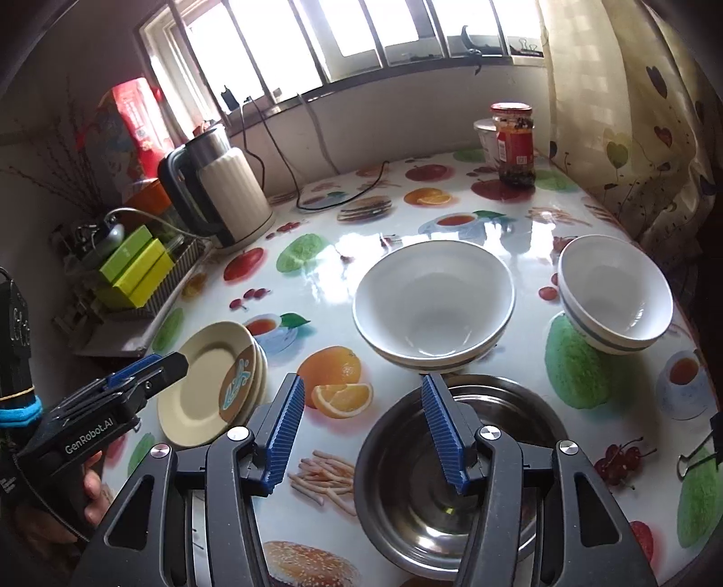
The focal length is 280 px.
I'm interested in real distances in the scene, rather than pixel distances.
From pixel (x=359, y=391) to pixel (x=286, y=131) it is 62cm.
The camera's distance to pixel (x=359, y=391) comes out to 23cm.
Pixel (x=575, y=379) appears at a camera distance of 17cm.
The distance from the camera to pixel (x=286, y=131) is 56cm.
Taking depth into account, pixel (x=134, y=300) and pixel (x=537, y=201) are 75cm apart.
